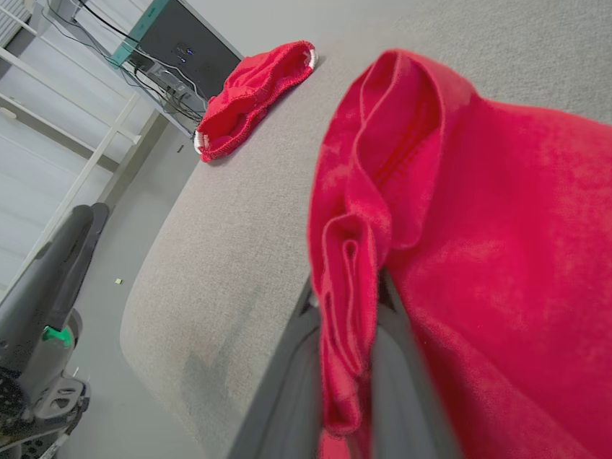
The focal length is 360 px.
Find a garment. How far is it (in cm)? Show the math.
Pixel: (272, 71)
Edges: (195, 148), (302, 40)
Apparent size = sqrt((302 - 195)^2 + (148 - 40)^2) = 152 px
True size ≈ 18.8 cm
Depth = focal length * true size / apparent size = 360 * 18.8 / 152 = 44.5 cm
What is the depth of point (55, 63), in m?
1.986
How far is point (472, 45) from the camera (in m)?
0.264
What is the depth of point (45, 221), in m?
2.091
